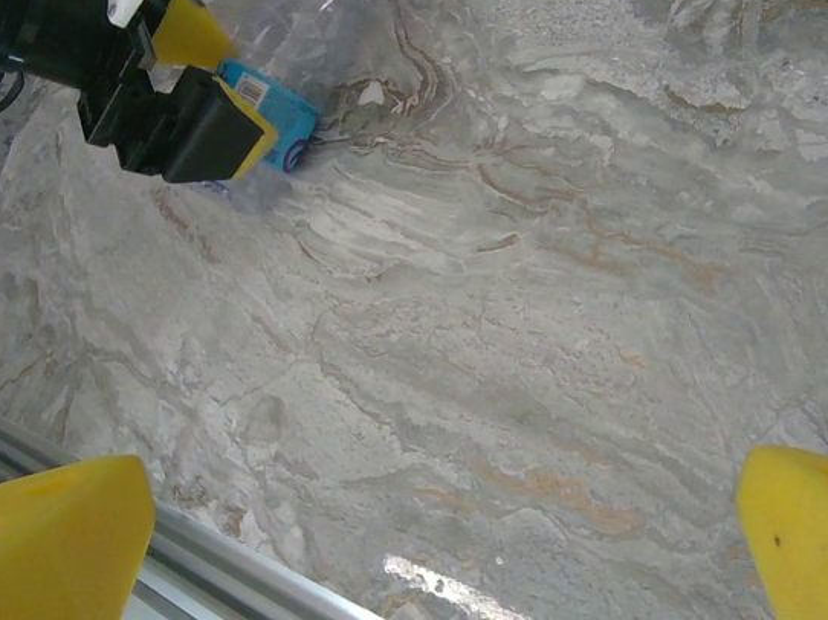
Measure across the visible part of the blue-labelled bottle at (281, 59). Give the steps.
Real size ~ 7.2 cm
Edges: (237, 34), (332, 89)
Apparent size = sqrt((332 - 237)**2 + (89 - 34)**2) = 110 px
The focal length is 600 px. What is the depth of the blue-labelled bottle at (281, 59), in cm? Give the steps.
Depth = focal length * real size / apparent size = 600 * 7.2 / 110 = 39.3 cm
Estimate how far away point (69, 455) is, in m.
0.460
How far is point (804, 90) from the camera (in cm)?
25.9
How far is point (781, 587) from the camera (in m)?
0.084
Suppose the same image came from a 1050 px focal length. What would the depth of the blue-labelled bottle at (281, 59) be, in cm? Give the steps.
Depth = focal length * real size / apparent size = 1050 * 7.2 / 110 = 68.7 cm
